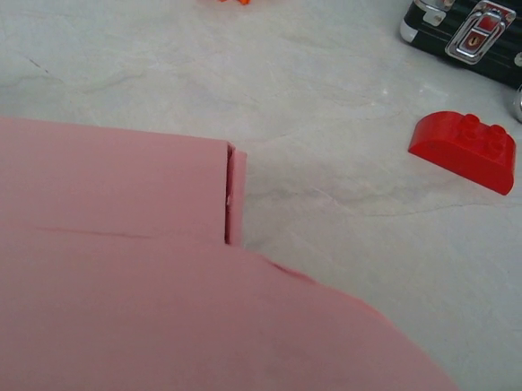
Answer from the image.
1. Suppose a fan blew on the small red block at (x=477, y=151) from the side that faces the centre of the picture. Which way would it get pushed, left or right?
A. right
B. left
A
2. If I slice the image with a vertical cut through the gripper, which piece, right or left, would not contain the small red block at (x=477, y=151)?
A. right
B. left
B
